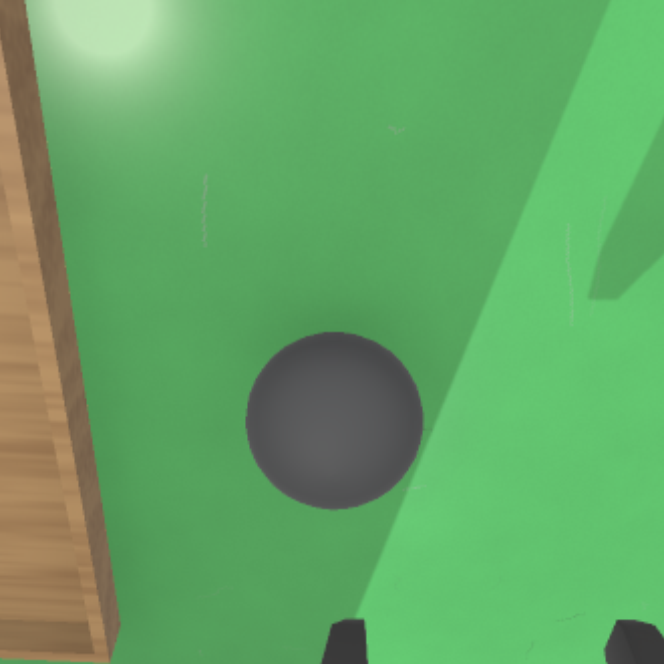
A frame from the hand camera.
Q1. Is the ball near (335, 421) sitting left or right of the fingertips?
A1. left

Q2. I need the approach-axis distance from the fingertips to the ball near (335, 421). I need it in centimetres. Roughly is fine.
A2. 3

